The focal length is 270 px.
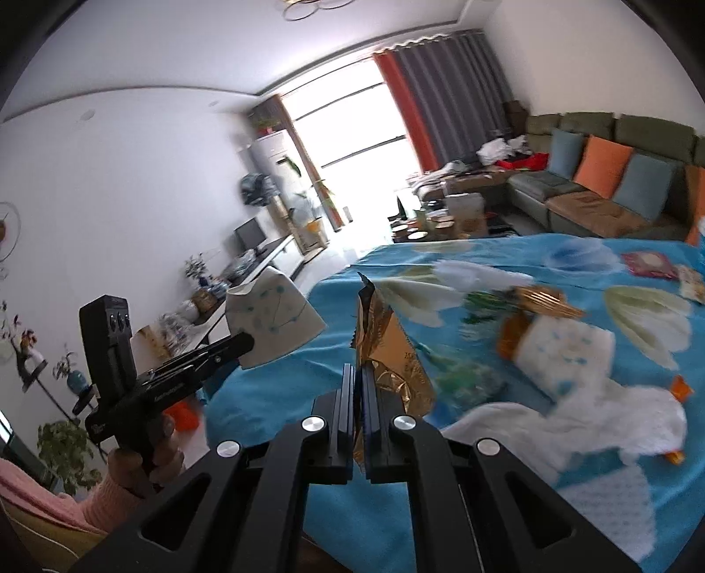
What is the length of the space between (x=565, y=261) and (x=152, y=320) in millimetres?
2096

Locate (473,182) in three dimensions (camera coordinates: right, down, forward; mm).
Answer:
(956, -987, 1870)

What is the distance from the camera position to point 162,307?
160.6 centimetres

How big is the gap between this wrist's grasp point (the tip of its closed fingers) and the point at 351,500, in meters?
0.109

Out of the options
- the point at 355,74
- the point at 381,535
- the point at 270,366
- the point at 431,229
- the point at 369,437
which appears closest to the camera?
the point at 369,437

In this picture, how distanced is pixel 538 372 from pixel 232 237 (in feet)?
9.177

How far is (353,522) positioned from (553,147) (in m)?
2.479

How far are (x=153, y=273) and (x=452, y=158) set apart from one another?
3.530 meters

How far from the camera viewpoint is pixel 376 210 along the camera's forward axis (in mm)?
3890

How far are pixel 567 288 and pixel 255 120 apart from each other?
13.588ft

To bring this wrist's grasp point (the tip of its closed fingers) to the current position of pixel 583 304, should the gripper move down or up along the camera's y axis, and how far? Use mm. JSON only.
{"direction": "up", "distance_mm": 37}

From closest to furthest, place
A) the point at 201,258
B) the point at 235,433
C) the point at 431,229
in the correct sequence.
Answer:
the point at 235,433
the point at 431,229
the point at 201,258

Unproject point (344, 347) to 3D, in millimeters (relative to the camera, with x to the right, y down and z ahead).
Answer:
(-12, 49, 314)

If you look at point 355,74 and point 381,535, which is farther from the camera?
point 355,74

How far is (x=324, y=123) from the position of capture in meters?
3.252

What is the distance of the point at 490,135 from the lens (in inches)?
103.97

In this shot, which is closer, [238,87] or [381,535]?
[381,535]

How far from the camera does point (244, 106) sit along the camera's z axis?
2708 mm

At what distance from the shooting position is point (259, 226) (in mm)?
2824

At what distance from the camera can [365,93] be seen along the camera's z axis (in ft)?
9.541

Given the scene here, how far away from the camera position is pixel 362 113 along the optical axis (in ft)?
10.218

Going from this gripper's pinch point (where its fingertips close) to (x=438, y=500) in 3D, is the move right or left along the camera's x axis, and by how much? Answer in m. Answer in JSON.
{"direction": "right", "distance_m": 0.017}

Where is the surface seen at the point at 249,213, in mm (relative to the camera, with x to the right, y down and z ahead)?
(-1212, -1058, 2815)

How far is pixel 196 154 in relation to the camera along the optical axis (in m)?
2.112

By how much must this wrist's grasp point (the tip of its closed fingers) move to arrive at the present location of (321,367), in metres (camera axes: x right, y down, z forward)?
(-0.038, 0.033, 0.163)

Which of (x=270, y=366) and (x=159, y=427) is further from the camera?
(x=270, y=366)

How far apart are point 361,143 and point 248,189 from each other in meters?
1.751
